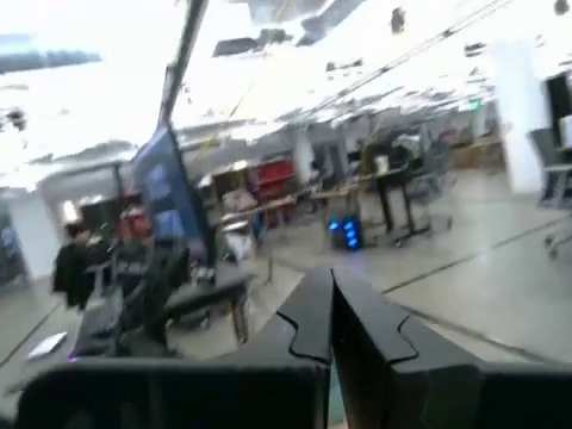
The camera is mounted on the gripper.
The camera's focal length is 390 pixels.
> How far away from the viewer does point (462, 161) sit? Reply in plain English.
The camera is 5.76 m from point (462, 161).
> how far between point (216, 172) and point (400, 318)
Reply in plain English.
About 5.54 m apart.
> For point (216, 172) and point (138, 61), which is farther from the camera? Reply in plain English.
My answer is point (216, 172).
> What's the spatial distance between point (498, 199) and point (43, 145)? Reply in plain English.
It comes to 6.34 m.
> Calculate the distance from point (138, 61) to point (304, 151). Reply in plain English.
Just about 2.49 m.
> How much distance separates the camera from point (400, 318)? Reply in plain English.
Point (400, 318) sits about 0.07 m away.
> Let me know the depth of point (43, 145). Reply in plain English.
4.64 m, roughly.
